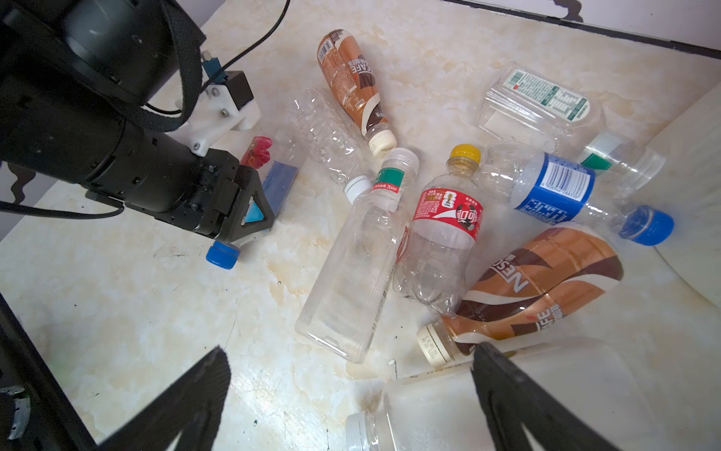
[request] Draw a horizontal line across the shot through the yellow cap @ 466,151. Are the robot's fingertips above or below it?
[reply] below
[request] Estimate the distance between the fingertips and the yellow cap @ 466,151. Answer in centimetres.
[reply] about 23.3 centimetres
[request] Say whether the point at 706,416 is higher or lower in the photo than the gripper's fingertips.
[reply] lower
